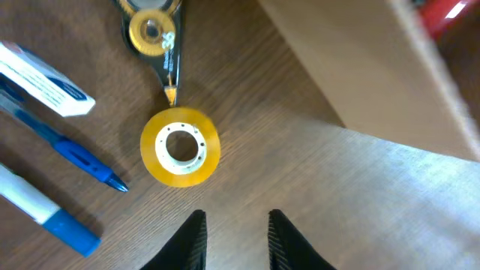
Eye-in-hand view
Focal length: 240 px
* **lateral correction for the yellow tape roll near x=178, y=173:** Left 1.6 inches
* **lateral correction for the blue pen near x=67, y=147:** Left
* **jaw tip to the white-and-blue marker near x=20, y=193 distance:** 6.3 inches
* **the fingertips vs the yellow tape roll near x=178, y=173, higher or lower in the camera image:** Lower
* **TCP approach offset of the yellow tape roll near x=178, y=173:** 2.7 inches
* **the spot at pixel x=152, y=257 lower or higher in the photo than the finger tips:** Lower
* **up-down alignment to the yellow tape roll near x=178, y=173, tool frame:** Down 1.0 inches
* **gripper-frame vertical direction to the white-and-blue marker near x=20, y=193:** Down
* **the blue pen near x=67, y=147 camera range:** 6.4 inches
